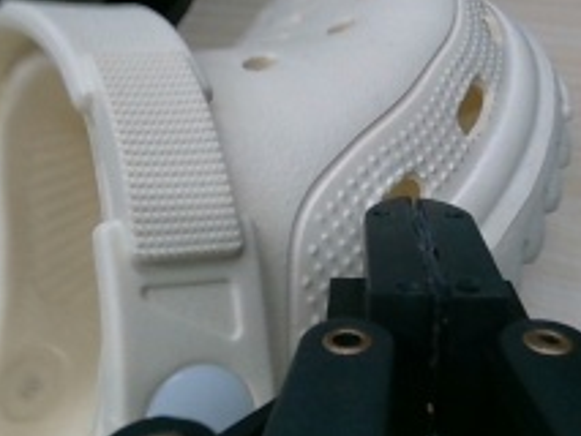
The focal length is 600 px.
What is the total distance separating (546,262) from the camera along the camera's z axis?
20.4 centimetres

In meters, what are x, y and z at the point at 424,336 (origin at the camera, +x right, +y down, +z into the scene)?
(0.018, 0.016, 0.079)

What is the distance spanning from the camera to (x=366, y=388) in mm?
63

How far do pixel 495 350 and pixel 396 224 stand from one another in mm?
34

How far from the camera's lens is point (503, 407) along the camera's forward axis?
7.1 centimetres

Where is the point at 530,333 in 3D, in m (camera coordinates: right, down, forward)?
(0.030, 0.014, 0.071)

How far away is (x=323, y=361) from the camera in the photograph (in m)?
0.07

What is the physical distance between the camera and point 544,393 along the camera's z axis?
60mm

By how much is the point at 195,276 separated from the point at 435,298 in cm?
3.8

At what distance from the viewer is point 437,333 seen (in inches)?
3.08

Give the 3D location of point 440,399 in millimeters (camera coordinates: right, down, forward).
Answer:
(20, 24, 78)

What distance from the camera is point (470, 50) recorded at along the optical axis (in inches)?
6.31

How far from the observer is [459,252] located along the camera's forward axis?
0.09m

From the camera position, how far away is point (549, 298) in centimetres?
19.4

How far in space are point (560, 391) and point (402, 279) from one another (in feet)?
0.09
